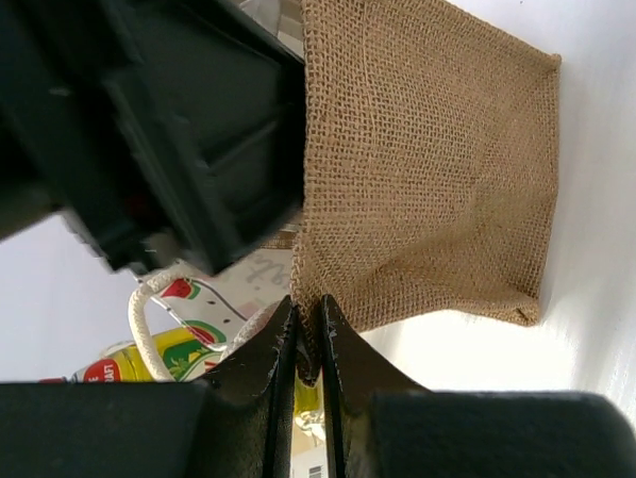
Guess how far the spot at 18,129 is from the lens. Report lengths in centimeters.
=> roughly 8.0 centimeters
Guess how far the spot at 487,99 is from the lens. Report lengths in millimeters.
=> roughly 178 millimeters
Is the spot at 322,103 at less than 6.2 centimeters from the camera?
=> no
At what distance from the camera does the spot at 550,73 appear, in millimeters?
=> roughly 207 millimeters
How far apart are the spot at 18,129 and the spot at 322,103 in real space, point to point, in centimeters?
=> roughly 7.7 centimeters
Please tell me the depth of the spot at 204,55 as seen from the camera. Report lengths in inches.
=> roughly 4.0 inches
